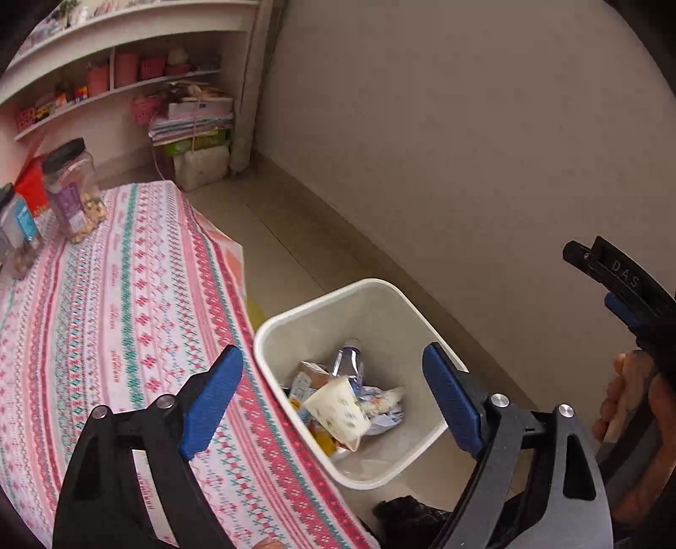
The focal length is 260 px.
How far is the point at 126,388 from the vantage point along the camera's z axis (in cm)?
19.8

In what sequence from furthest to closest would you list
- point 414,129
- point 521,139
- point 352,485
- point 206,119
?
point 206,119 → point 414,129 → point 521,139 → point 352,485

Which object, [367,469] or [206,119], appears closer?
[367,469]

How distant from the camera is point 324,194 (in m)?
0.804

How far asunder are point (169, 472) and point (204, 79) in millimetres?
1254

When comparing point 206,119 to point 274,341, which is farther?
point 206,119

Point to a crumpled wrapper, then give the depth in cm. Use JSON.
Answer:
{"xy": [387, 397], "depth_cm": 39.8}

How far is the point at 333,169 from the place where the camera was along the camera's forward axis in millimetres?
735

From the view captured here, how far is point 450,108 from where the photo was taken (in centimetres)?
41.3

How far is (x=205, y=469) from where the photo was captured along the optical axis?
0.173 metres

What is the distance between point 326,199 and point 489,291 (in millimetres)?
554

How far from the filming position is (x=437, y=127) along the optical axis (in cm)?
45.8

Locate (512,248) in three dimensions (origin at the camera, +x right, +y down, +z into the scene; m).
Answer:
(0.366, -0.064, 0.437)

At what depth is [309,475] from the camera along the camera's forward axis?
0.193m

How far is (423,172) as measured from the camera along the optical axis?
0.532m

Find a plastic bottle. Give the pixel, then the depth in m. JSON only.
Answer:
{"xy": [349, 365], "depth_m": 0.438}

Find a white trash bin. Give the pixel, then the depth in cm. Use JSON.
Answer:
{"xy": [321, 313], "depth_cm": 34.8}

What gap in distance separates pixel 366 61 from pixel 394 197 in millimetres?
380

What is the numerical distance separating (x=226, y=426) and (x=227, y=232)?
0.661 metres

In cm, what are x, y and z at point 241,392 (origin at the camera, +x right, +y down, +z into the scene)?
(-9.3, 11.4, 23.6)
